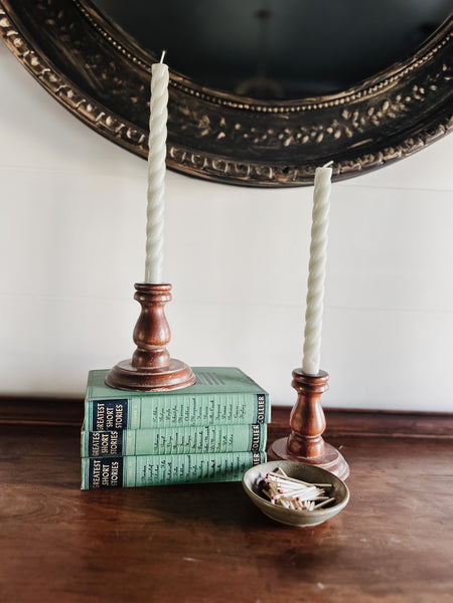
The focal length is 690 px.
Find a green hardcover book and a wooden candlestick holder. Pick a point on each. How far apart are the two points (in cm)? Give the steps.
Green hardcover book: pixel (173, 439), depth ~ 71.6 cm
Wooden candlestick holder: pixel (309, 428), depth ~ 75.3 cm
Offset in the image plane ~ 14.5 cm
Depth offset = 75.3 - 71.6 = 3.7 cm
Total distance = sqrt(offset in the image plane**2 + depth offset**2) = sqrt(14.5**2 + 3.7**2) = 15.0 cm
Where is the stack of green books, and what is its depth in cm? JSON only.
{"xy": [173, 431], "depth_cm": 71.5}
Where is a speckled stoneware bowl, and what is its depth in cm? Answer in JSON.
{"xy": [296, 474], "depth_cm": 71.5}
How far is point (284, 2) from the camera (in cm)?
83.8
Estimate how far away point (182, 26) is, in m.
0.832
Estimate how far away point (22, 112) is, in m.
0.859
